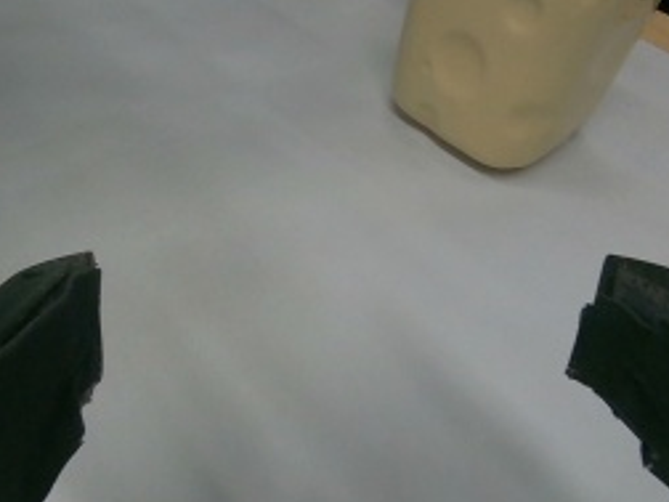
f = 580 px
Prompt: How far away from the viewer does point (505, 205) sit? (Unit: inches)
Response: 10.5 in

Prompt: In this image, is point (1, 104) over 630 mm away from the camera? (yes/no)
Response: no

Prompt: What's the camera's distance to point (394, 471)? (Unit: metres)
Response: 0.182 m

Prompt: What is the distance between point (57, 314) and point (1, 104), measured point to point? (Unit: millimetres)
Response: 242 mm

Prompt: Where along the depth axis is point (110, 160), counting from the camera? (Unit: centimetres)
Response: 25.2 cm

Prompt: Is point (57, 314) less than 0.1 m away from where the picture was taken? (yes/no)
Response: yes

